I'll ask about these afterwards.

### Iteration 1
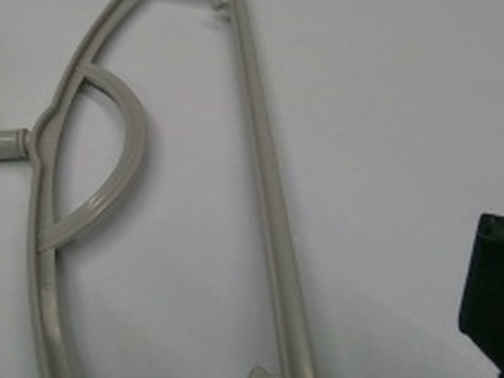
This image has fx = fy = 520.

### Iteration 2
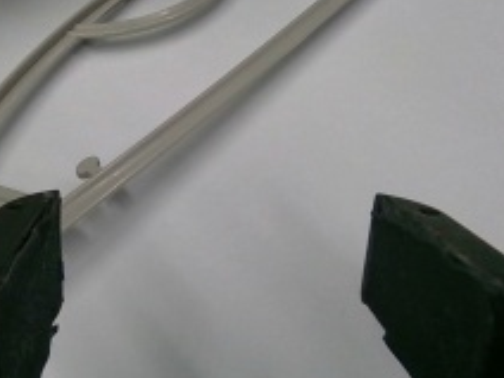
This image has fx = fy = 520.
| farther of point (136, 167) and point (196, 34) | Point (196, 34). |
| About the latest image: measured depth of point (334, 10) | 0.28 metres. |
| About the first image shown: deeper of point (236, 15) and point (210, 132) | Point (236, 15). |
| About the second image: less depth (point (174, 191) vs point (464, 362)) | Point (464, 362). |
